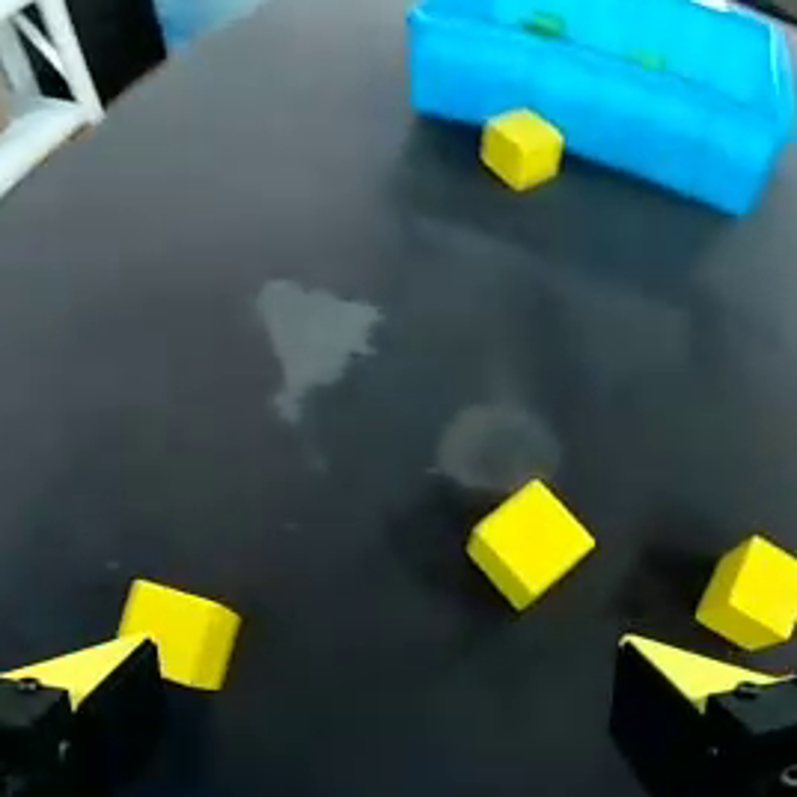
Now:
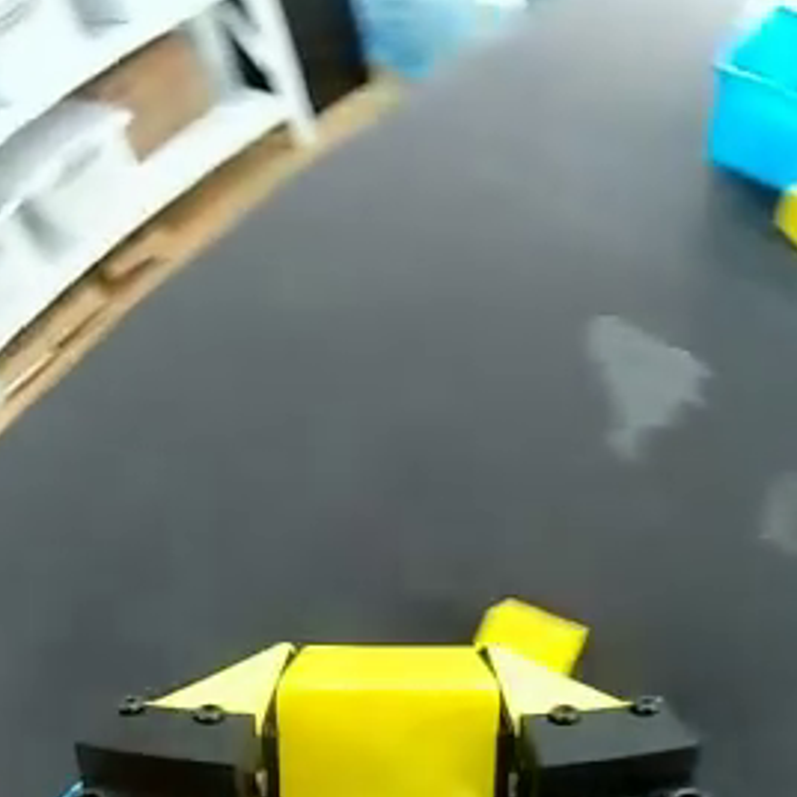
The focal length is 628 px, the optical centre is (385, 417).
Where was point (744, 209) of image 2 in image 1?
[447, 151]
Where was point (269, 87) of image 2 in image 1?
[68, 95]
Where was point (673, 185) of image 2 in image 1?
[373, 139]
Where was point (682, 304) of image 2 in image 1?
[360, 256]
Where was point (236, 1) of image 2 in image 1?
[31, 11]
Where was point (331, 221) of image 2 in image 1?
[39, 230]
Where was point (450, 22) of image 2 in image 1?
[240, 8]
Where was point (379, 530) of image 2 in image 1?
[64, 518]
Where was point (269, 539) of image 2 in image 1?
out of view
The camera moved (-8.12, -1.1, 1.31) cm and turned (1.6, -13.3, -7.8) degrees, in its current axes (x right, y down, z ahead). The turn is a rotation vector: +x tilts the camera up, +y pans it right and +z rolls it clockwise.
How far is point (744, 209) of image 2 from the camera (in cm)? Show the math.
Same point in image 1: (447, 151)
Lens distortion: too large to triangulate
Depth ≈ 31.7 cm
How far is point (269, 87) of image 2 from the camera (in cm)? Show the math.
Same point in image 1: (68, 95)
Lens distortion: too large to triangulate
Depth ≈ 156.2 cm
